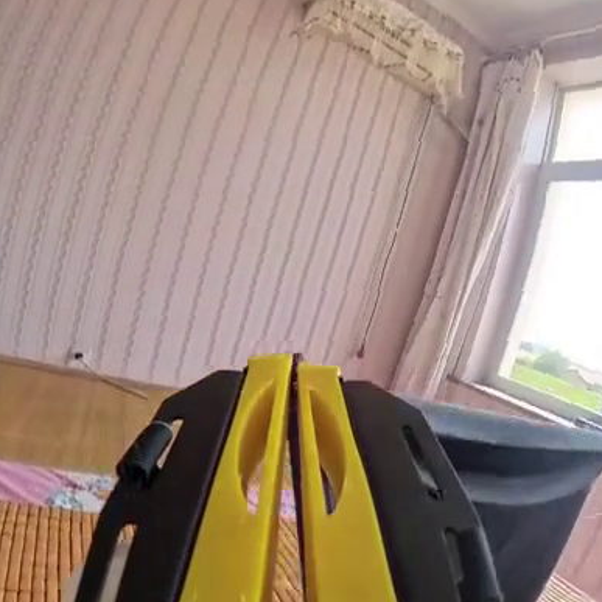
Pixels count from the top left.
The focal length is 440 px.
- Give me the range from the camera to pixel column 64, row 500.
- About 43.9 in.
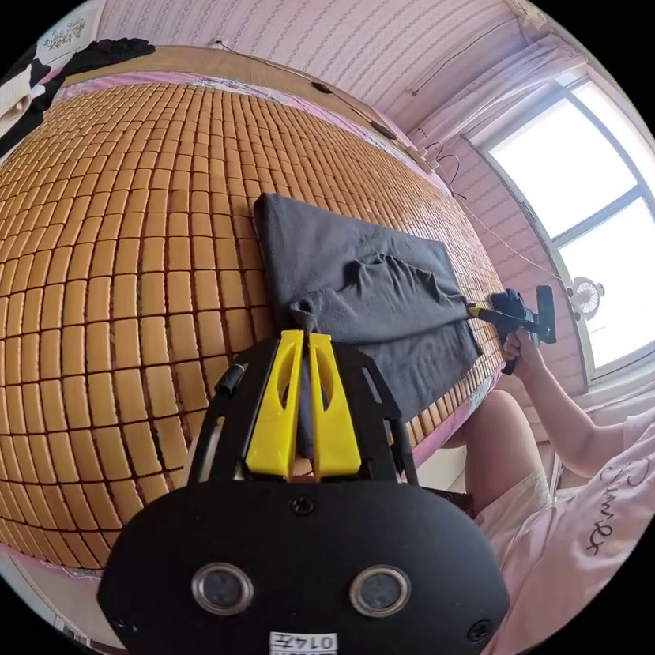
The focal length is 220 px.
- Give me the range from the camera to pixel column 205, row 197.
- About 10.3 in.
